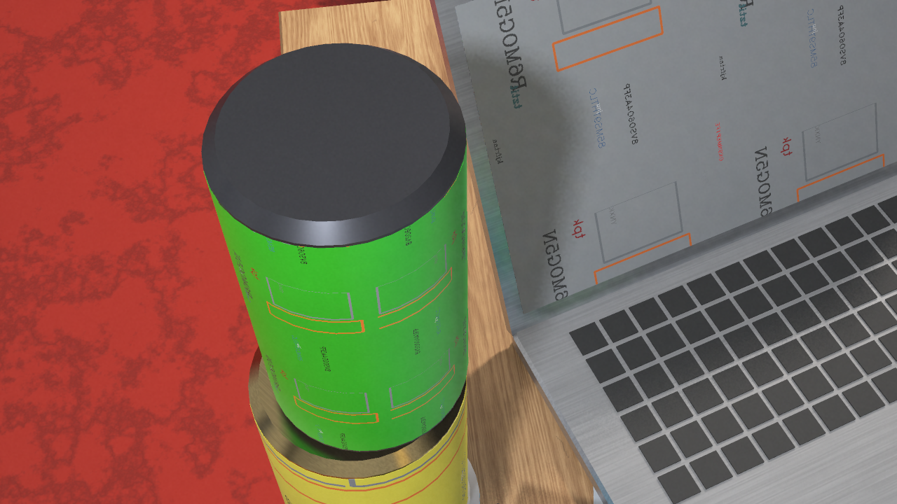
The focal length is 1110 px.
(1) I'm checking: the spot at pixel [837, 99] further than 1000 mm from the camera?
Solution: no
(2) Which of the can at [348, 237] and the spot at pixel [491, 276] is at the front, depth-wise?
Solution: the can at [348, 237]
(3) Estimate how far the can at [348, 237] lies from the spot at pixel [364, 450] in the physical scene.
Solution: 114 mm
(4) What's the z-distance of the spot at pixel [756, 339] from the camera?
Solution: 614 mm
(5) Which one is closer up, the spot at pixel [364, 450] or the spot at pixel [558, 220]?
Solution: the spot at pixel [364, 450]
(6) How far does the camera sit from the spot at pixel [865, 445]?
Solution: 578 mm
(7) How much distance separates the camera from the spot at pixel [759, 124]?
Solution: 626 mm
